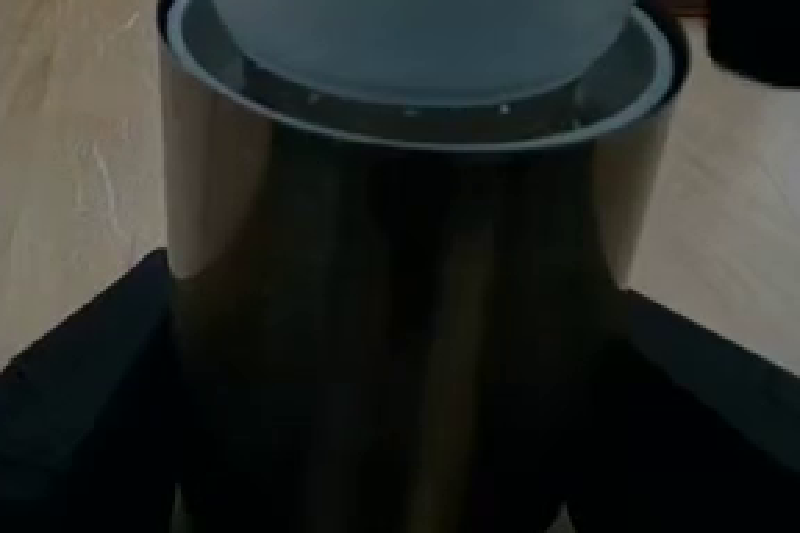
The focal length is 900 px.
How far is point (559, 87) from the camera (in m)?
0.066
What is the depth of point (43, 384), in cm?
7.1
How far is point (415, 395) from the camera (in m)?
0.070
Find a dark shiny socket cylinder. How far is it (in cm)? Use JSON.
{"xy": [404, 240], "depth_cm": 6.3}
